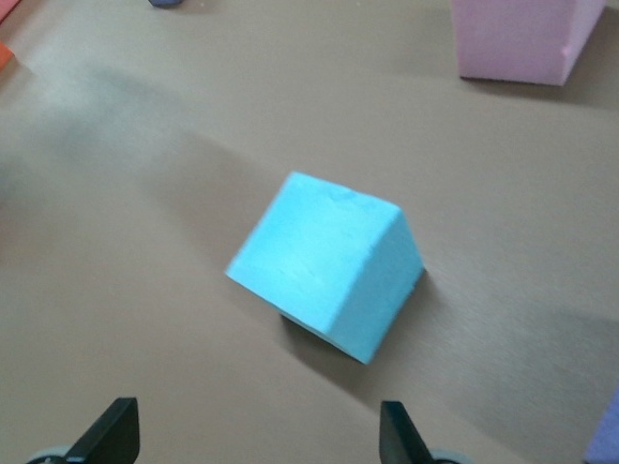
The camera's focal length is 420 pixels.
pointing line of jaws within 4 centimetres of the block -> No.
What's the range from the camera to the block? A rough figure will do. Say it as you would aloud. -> Seventeen centimetres.
